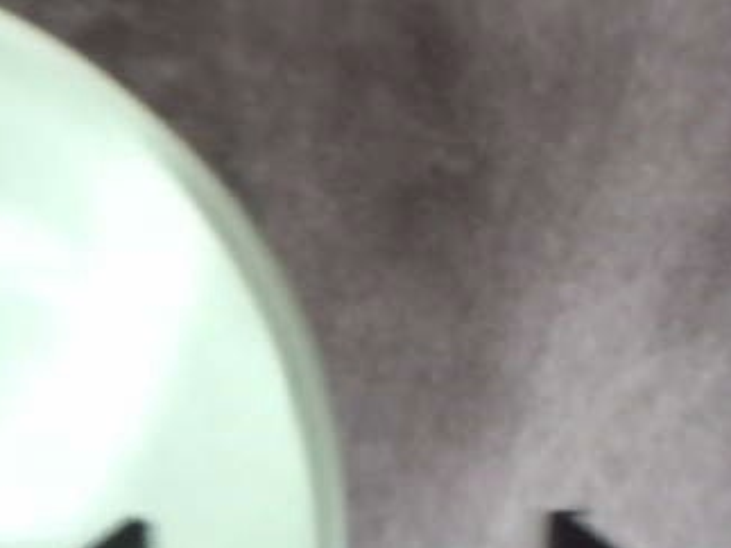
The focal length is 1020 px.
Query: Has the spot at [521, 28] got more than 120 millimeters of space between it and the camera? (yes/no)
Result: Yes
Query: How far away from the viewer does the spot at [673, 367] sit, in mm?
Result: ~160 millimeters
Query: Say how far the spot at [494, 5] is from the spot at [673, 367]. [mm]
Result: ~62 millimeters
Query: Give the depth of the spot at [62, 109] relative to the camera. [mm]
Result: ~153 millimeters
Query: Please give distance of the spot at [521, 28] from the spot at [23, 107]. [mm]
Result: ~76 millimeters
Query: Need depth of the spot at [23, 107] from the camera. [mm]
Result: ~153 millimeters
